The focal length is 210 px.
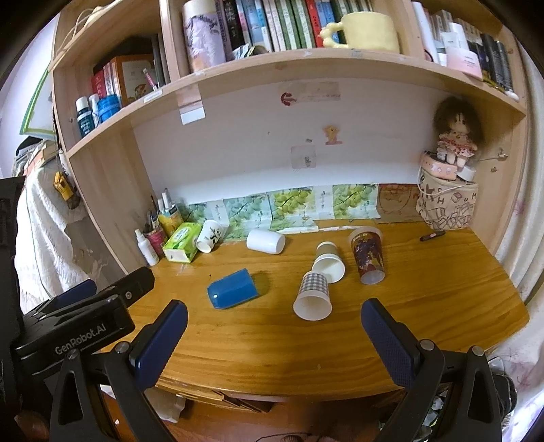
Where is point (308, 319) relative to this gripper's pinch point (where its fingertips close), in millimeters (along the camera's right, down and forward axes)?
(65, 118, 260)

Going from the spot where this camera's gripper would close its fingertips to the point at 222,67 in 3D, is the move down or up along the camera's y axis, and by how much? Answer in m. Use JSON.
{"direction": "up", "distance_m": 0.283}

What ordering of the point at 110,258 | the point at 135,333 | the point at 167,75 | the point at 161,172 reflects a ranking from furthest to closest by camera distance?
the point at 161,172 → the point at 110,258 → the point at 135,333 → the point at 167,75

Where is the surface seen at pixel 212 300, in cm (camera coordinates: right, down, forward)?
(-12.8, 12.6, 41.3)

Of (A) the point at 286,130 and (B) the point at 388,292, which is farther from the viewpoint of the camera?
(A) the point at 286,130

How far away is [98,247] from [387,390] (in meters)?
0.797

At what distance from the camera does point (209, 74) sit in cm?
22.7

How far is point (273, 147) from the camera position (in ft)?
1.865

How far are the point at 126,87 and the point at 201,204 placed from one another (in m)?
0.479

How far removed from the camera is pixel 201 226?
64.3 cm

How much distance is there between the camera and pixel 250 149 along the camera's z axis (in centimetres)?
57.8

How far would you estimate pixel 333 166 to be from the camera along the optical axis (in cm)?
58.6

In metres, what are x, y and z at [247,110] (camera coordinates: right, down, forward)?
(-0.075, -0.362, 0.507)

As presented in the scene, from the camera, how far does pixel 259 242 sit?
1.822 feet

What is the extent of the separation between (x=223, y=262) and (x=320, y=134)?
452 millimetres

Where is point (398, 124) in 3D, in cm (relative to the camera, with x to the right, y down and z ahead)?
(36.8, -34.2, 47.5)

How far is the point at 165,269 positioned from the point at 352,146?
0.675 metres

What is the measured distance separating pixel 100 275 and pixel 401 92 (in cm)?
105.3

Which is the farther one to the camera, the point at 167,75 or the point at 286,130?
the point at 286,130

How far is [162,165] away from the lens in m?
0.618

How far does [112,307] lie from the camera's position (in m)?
0.092

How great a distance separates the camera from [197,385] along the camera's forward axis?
303 mm

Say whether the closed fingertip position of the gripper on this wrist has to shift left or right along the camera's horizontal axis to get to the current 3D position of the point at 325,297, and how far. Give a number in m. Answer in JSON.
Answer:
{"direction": "right", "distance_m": 0.090}

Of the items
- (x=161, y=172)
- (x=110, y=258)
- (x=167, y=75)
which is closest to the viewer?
(x=167, y=75)

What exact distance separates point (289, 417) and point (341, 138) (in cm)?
114.2

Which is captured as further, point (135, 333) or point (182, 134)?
point (182, 134)

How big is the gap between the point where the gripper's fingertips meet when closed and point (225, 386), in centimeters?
29.2
